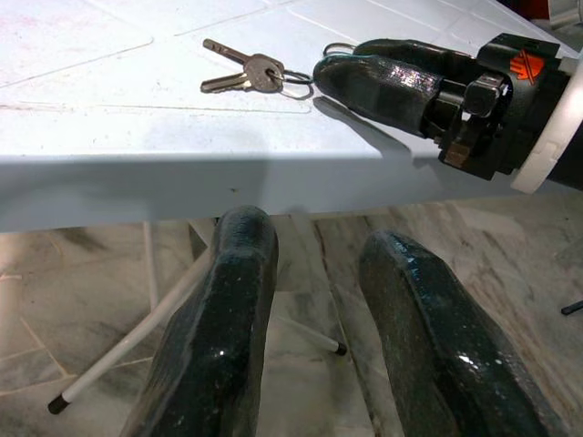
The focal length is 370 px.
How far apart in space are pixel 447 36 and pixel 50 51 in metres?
0.32

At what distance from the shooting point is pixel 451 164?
0.536 feet

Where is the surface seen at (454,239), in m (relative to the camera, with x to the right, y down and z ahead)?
(0.519, 0.063, 1.188)

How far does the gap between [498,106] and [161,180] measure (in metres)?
0.14

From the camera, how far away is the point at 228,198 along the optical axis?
169mm

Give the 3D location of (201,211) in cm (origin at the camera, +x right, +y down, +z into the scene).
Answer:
(-4.2, -0.4, 16.9)

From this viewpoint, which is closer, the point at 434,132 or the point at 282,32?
the point at 434,132

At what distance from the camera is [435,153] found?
181 millimetres

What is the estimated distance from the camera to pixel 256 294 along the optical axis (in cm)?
6.4

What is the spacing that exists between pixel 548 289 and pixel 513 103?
1.28 m

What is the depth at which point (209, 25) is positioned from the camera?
23.2cm

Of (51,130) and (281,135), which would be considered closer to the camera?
(51,130)

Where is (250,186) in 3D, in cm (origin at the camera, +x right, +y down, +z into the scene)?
(-2.0, -1.6, 16.9)

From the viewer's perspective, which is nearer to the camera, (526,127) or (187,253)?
(526,127)

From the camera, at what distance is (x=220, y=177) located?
16.1 cm

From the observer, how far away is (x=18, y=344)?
0.76 m

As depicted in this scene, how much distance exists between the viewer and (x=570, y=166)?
14.5cm

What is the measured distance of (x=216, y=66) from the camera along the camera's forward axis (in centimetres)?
19.8

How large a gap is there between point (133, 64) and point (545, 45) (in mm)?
183

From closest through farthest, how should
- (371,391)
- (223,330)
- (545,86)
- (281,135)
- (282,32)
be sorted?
1. (223,330)
2. (545,86)
3. (281,135)
4. (282,32)
5. (371,391)

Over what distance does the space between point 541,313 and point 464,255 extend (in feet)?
0.90

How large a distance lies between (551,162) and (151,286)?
831 mm

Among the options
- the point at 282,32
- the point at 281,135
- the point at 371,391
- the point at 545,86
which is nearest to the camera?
the point at 545,86
